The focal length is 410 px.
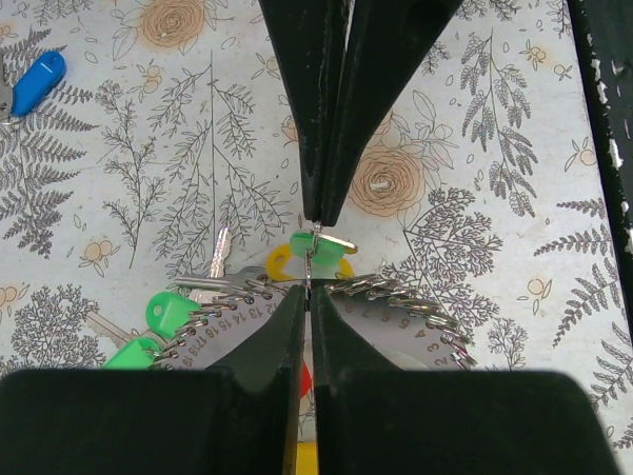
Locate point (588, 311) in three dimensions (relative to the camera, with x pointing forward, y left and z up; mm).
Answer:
(188, -127, -34)

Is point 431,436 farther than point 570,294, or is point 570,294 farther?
point 570,294

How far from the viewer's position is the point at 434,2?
7.6cm

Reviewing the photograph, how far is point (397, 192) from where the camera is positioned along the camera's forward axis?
21.4 centimetres

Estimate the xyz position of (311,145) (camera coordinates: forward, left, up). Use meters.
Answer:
(0.114, 0.001, 0.025)

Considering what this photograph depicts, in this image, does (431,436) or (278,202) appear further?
(278,202)

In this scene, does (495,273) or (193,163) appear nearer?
(495,273)

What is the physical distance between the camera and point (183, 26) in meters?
0.257

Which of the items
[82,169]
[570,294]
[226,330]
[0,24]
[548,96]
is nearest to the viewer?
[226,330]

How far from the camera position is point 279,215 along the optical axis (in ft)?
0.717

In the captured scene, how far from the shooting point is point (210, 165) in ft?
0.757

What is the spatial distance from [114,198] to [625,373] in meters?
0.272

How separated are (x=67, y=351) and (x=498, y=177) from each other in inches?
9.55

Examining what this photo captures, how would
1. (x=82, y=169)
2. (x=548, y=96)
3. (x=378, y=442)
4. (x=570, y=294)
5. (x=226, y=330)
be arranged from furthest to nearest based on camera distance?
(x=82, y=169), (x=548, y=96), (x=570, y=294), (x=226, y=330), (x=378, y=442)

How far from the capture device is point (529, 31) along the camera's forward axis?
0.746ft

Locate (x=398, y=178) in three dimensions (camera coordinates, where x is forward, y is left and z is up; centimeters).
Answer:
(21.6, -4.3, 3.1)

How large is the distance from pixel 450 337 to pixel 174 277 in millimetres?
143

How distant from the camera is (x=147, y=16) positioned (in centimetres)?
26.3

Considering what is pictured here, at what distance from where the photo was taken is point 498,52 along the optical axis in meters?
0.226

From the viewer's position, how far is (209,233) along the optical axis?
0.725ft

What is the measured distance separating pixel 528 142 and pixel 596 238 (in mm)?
58

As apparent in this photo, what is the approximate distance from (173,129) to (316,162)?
0.154 meters

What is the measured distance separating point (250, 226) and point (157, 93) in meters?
0.106
